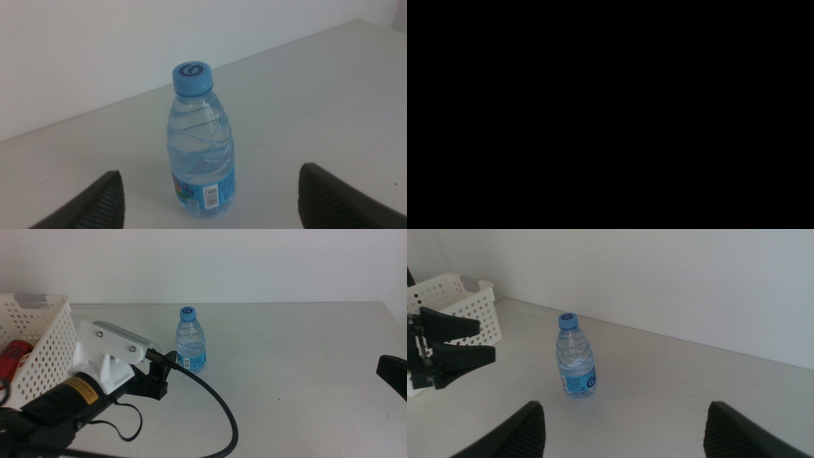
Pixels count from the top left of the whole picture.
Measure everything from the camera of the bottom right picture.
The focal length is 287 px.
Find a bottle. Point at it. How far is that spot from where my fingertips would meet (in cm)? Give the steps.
Where the fingertips would meet: at (624, 422), depth ≈ 11.9 cm
Bottle: at (577, 359), depth ≈ 48.3 cm
Ahead = object depth − fingertip depth = 48.3 − 11.9 = 36.4 cm
Right of the fingertips ≈ -5.6 cm
Down from the fingertips ≈ -0.8 cm
Total distance = √(ahead² + right² + down²) = √(36.4² + (-5.6)² + (-0.8)²) = 36.8 cm
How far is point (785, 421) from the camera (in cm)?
46.5
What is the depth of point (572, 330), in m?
0.464
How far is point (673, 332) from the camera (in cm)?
67.5
